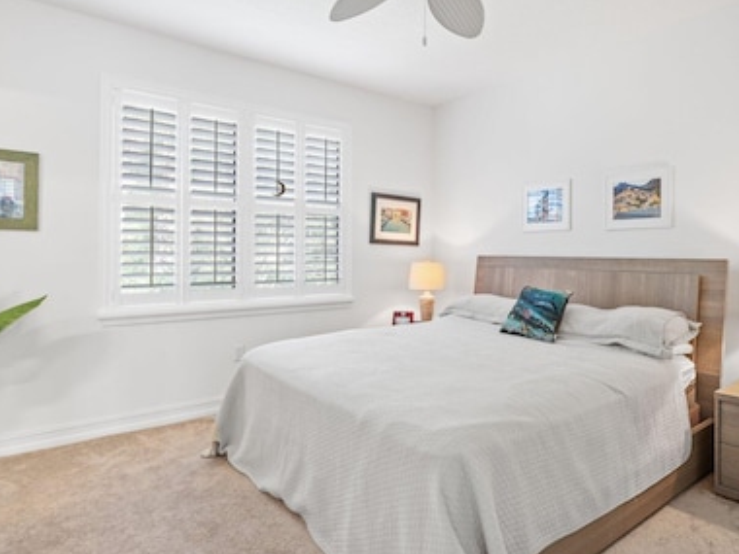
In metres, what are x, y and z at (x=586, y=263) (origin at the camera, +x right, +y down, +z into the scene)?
(1.59, -0.10, 3.53)

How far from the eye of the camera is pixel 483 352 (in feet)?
9.15

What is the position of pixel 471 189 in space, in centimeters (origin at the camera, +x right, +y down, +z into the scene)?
(98, -82, 463)

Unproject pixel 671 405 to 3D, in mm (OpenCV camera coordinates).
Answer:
(1544, 650, 2441)

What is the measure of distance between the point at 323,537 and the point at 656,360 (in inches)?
74.1

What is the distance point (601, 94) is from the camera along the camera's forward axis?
3482mm

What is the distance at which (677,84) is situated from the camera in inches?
119

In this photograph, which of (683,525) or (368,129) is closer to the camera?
(683,525)

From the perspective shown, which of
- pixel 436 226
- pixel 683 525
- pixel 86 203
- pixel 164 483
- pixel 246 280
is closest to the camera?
pixel 683 525

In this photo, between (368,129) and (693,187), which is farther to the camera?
(368,129)

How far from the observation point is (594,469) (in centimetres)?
198

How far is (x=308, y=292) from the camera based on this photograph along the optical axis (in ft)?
14.5

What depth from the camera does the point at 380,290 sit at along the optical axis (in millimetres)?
4798

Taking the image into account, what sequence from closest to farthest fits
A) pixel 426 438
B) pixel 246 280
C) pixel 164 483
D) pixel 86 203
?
pixel 426 438, pixel 164 483, pixel 86 203, pixel 246 280

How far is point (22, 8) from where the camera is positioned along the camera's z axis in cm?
324

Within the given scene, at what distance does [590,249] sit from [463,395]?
2.10m

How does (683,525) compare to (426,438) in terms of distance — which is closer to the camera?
(426,438)

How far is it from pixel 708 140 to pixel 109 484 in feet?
12.9

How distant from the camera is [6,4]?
3200 millimetres

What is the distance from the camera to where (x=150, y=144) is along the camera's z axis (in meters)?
3.68

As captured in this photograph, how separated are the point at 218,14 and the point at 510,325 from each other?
2.72 metres

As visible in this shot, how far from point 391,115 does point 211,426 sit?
10.0ft

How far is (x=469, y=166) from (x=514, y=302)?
1.59 meters
